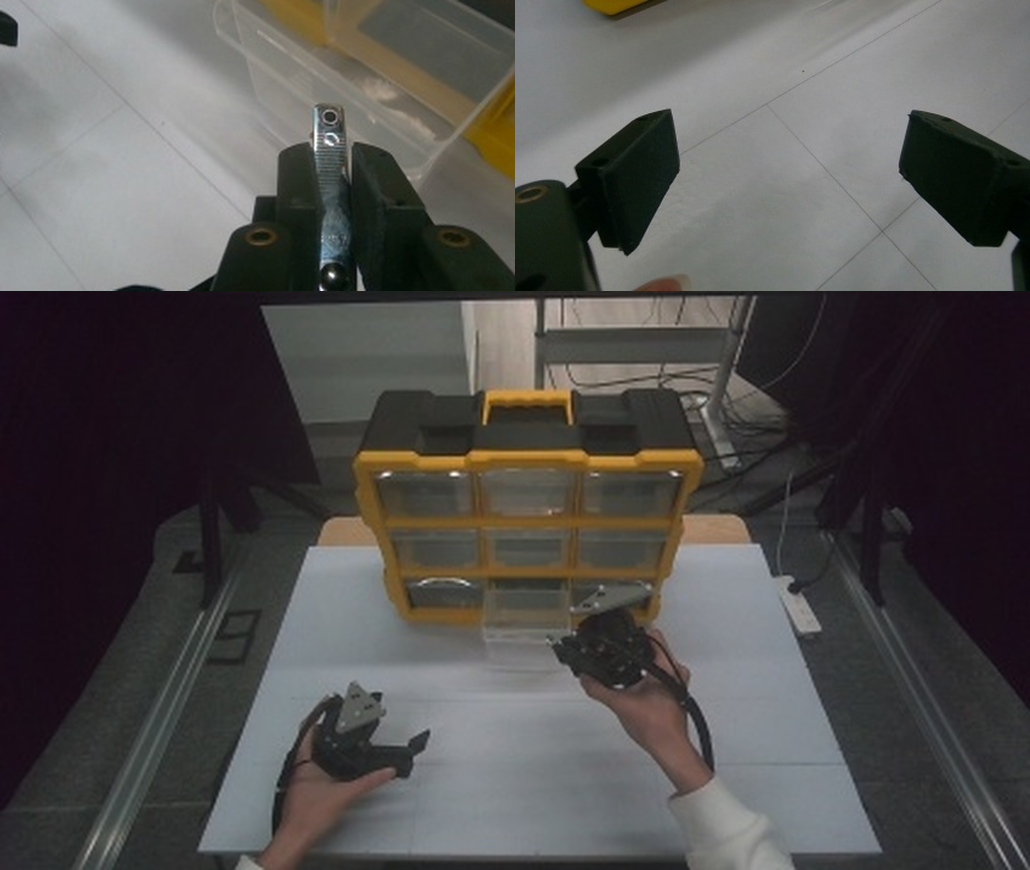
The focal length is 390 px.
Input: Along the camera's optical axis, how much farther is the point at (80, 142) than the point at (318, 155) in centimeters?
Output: 18.3 centimeters
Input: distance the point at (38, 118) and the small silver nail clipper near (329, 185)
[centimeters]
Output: 26.5 centimeters
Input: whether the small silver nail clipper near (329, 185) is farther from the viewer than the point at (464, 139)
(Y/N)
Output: N
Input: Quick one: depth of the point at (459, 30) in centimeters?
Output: 17.2 centimeters
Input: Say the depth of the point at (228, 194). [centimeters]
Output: 24.3 centimeters
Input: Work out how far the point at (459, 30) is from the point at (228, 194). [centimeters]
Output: 15.7 centimeters
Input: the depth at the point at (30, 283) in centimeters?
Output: 23.2 centimeters
